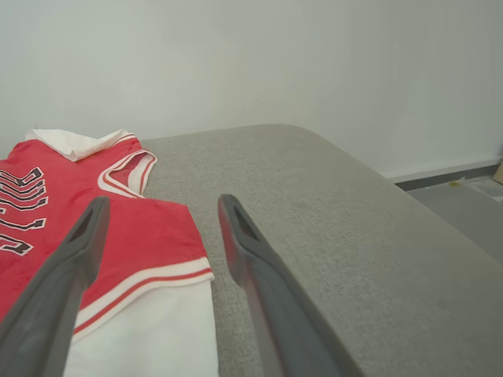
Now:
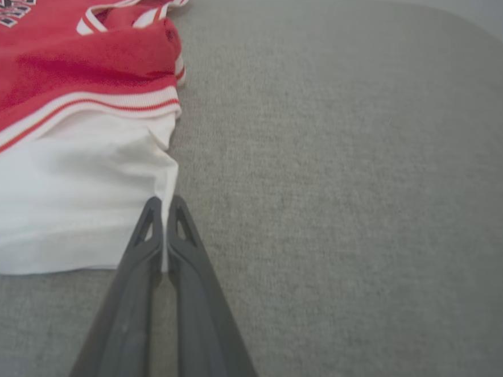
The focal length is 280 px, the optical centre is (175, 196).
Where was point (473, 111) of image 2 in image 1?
[279, 240]
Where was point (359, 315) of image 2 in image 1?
out of view
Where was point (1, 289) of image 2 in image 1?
out of view
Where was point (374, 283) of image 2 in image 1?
out of view
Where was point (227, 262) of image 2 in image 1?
out of view
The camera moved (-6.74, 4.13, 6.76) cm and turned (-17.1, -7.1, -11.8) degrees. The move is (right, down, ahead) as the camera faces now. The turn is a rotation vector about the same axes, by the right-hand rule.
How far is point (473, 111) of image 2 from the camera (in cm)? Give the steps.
Match in image 1: (279, 240)
Lens distortion: too large to triangulate
Depth ~ 16.4 cm
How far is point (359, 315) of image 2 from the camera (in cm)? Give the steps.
Match in image 1: out of view, so can't triangulate
Depth ~ 10.1 cm
